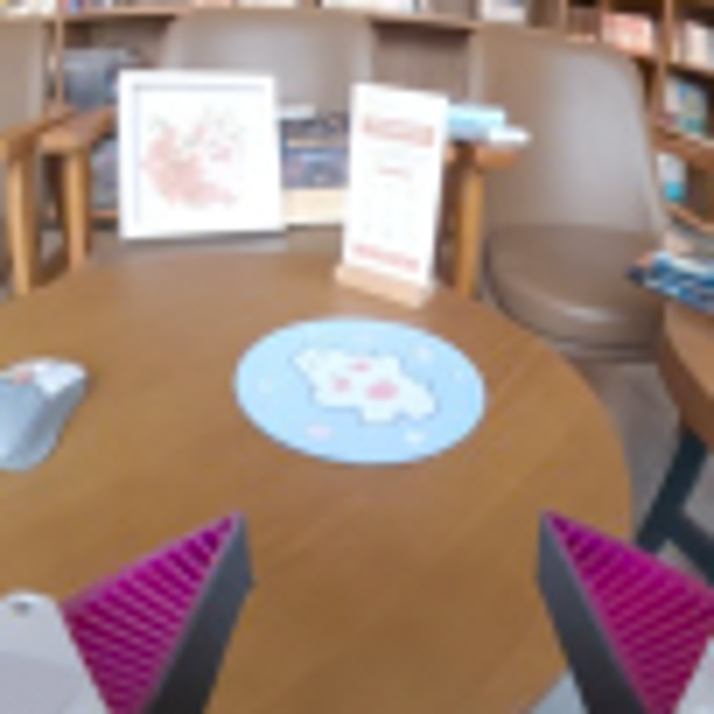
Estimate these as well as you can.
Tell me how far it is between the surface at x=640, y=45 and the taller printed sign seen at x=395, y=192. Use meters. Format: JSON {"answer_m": 3.228}
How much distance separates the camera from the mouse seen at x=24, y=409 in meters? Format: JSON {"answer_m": 0.379}
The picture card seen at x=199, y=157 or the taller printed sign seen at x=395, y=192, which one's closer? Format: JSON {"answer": "taller printed sign"}
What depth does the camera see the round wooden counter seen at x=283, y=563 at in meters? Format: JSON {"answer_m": 0.341}
